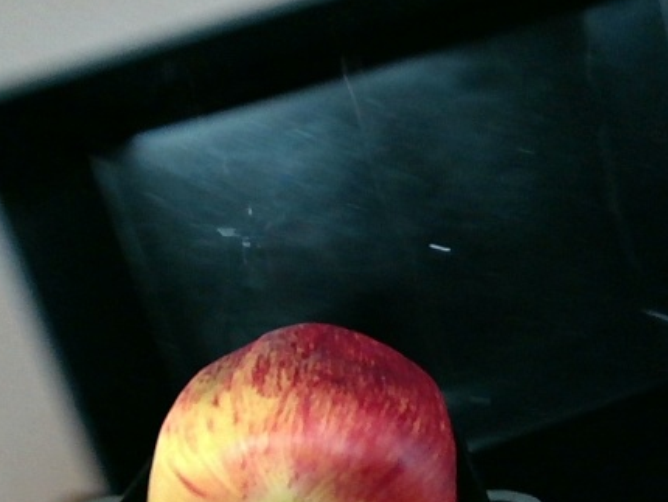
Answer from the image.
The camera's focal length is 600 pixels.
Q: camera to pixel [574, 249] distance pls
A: 320mm
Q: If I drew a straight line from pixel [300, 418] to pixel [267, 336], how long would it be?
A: 38mm
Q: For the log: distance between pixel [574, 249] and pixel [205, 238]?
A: 194mm
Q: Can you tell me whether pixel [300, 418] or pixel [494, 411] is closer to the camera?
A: pixel [300, 418]
